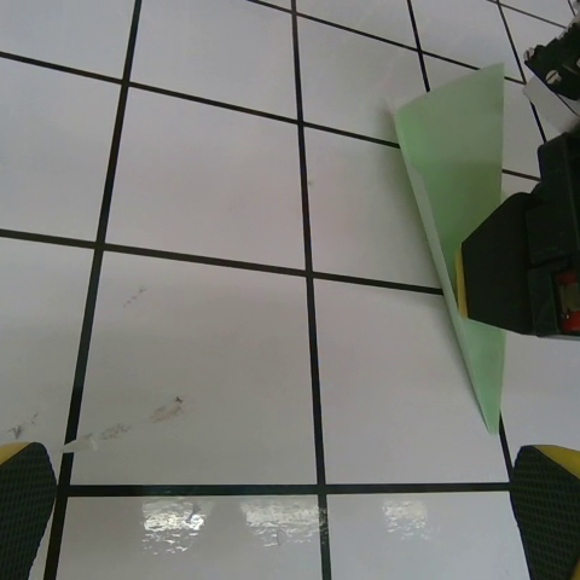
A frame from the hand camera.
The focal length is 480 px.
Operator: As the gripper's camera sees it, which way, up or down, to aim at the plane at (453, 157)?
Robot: Up.
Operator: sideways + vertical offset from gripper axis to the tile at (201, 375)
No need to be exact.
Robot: Left: 3 centimetres, down: 5 centimetres.
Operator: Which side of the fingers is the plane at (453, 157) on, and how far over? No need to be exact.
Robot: Right: 11 centimetres.
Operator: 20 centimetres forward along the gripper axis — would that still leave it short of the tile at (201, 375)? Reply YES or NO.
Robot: NO.
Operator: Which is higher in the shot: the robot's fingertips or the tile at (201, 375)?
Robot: The tile at (201, 375).
